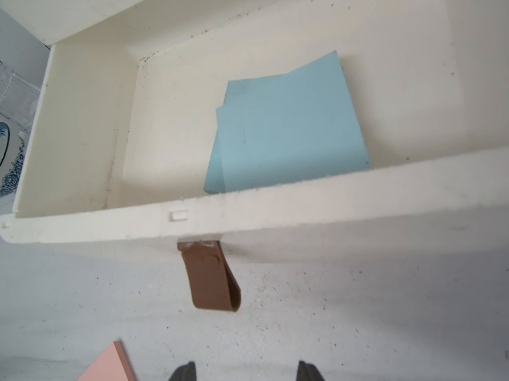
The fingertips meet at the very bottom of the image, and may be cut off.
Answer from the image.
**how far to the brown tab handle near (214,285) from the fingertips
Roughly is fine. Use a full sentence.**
The separation between the fingertips and the brown tab handle near (214,285) measures 4 centimetres.

